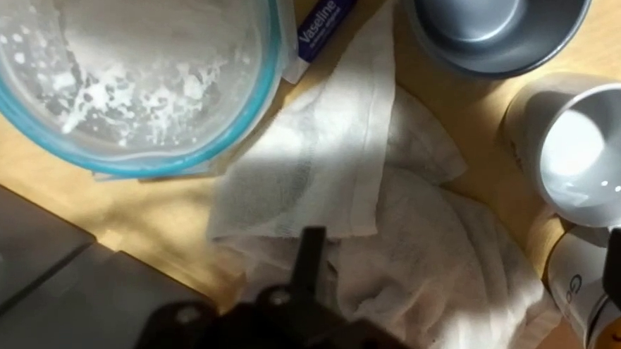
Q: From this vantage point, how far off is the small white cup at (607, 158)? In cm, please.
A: Close to 31.4 cm.
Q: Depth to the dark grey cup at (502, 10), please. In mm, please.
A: 312 mm or so.
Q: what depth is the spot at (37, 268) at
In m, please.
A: The camera is 0.334 m from the spot at (37, 268).
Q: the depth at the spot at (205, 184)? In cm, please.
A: Its depth is about 37.8 cm.
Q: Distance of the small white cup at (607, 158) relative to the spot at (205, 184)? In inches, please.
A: That's roughly 10.7 in.
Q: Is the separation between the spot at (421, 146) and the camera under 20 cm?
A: no
